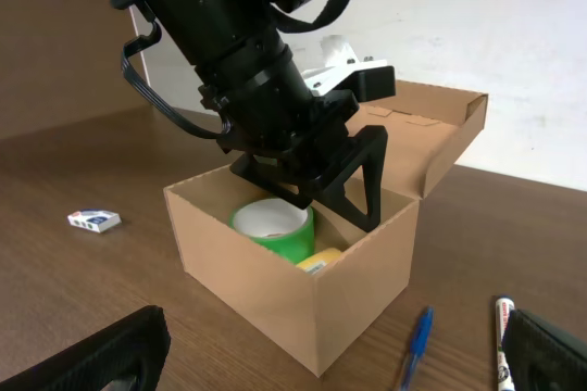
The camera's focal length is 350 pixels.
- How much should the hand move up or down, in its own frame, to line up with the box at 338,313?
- 4.6 inches down
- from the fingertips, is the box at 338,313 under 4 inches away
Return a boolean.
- false
